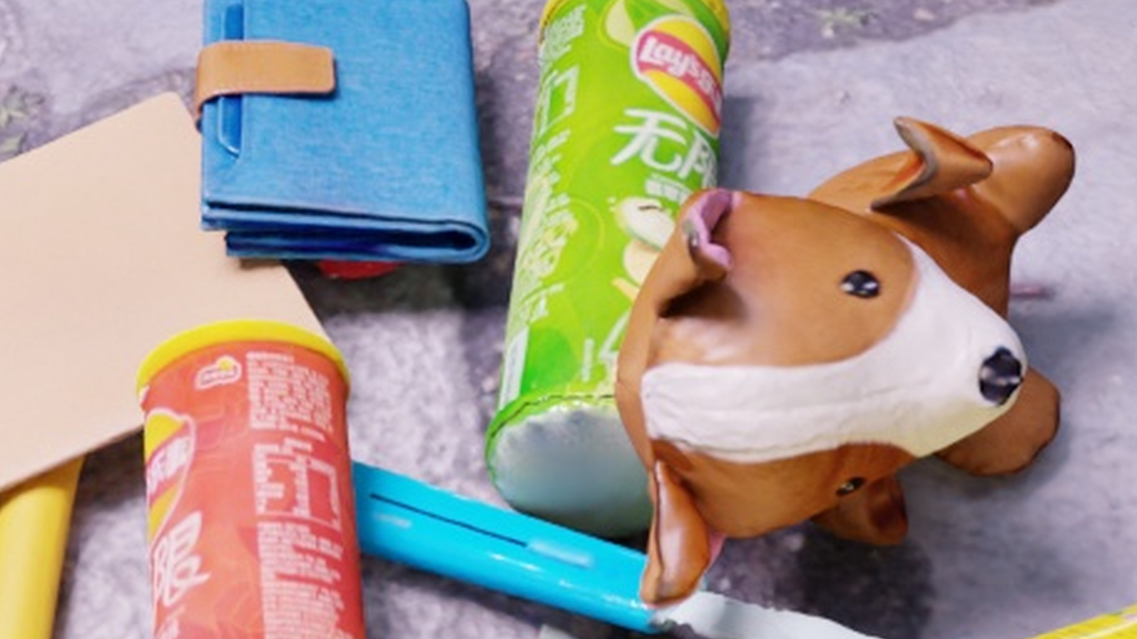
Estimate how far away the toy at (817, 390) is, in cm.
70.0
